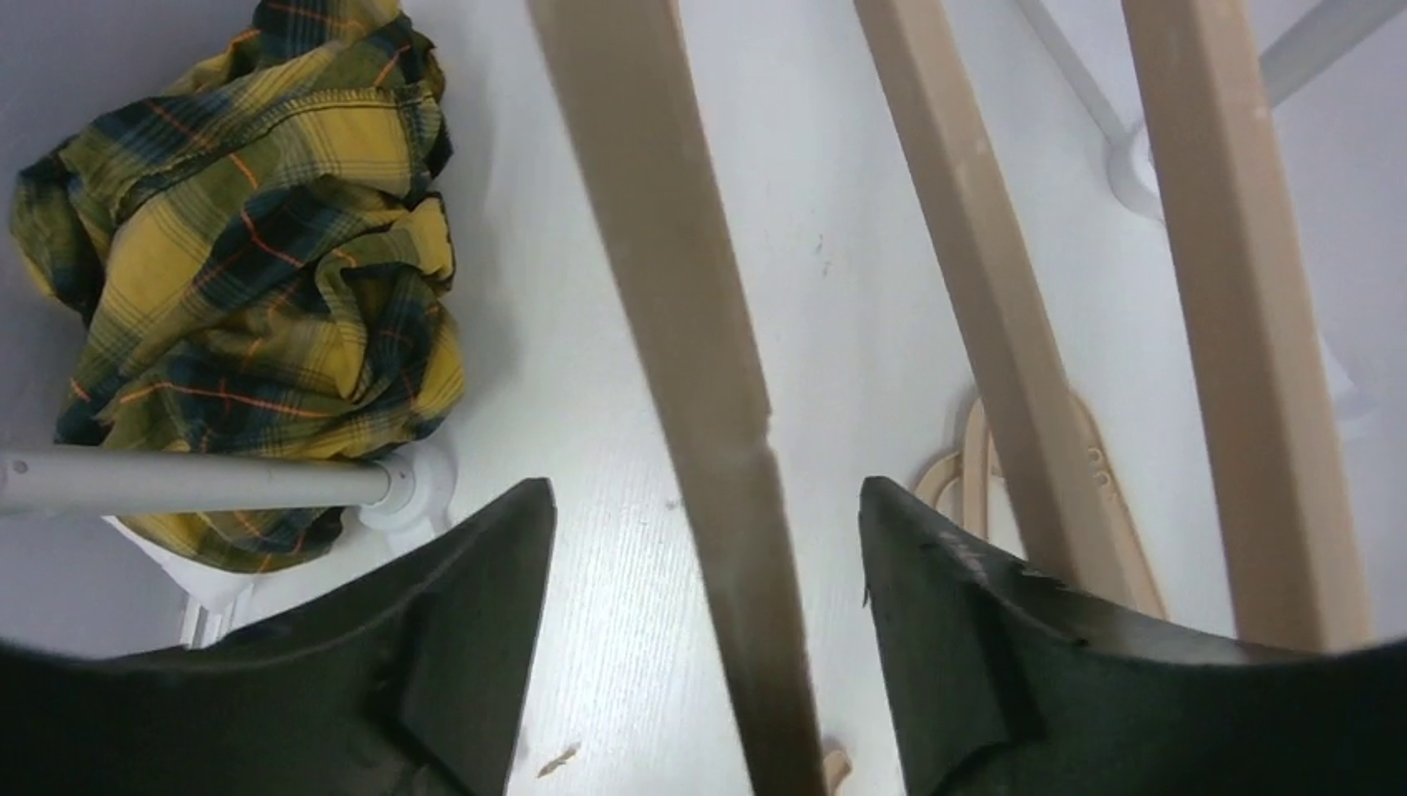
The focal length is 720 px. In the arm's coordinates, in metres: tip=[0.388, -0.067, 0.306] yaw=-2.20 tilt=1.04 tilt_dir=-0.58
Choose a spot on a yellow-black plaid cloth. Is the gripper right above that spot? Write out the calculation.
Yellow-black plaid cloth: pixel (226, 223)
Spot straight below the gripper: (747, 503)
Offset right in the image ≈ -0.250 m
Offset up in the image ≈ 0.136 m
Image right, in the arm's axes = (cos(yaw), sin(yaw)) = (cos(-2.20), sin(-2.20)) = (-0.589, -0.808)
Image up, in the arm's axes = (-sin(yaw), cos(yaw)) = (0.808, -0.589)
Move = offset right * image right + offset up * image up = -0.250 * (-0.589, -0.808) + 0.136 * (0.808, -0.589) = (0.257, 0.122) m
Target = tip + move = (0.388, -0.067) + (0.257, 0.122) = (0.645, 0.055) m
Length of the move = sqrt(0.257^2 + 0.122^2) = 0.284 m
Lined up (within 0.02 m)? 0.284 >= 0.02, so no
